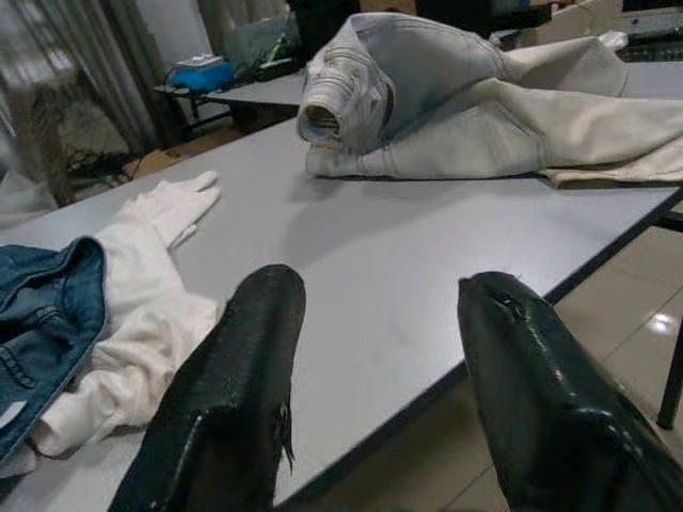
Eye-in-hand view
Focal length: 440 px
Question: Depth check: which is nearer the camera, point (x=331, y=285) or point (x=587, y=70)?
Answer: point (x=331, y=285)

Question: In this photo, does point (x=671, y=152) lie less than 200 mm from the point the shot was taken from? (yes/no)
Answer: no

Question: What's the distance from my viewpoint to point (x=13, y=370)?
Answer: 302 mm

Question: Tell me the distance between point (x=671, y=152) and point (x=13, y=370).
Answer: 569 mm

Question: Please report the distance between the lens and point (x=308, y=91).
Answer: 446 mm

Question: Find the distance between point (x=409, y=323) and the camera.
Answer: 312 mm

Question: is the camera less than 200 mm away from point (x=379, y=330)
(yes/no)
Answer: no

